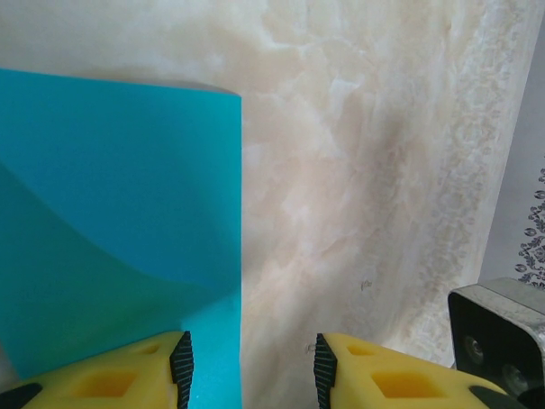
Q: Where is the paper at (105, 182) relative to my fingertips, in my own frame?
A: 0.030m to the left, 0.047m up and 0.002m back in the hand's frame.
